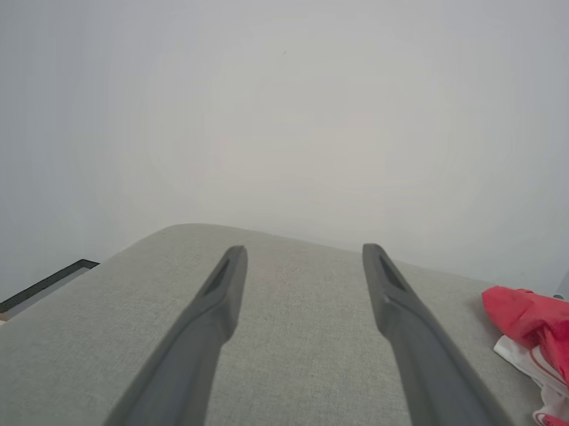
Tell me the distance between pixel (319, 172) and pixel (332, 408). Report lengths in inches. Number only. 18
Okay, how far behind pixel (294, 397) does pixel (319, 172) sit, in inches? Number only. 15
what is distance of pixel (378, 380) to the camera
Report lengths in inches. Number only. 10
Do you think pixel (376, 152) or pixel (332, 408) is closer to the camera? pixel (332, 408)
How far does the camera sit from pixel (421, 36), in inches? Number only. 19
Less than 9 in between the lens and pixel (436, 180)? no
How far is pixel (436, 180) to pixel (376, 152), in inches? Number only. 5
